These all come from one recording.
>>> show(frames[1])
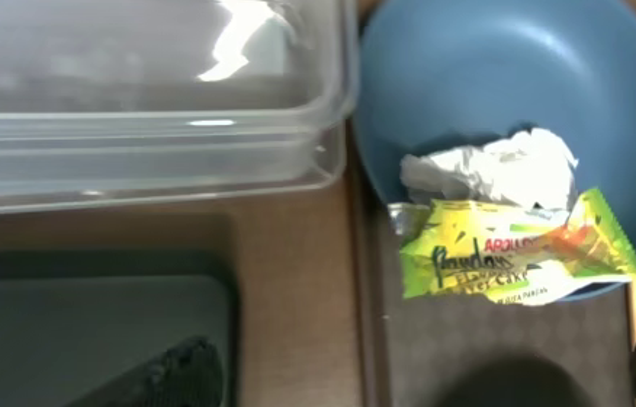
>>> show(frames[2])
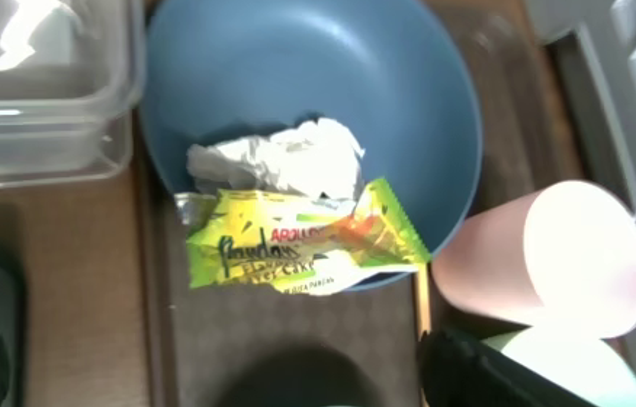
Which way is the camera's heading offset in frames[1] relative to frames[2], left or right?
left
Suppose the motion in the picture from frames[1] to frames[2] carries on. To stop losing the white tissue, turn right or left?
left
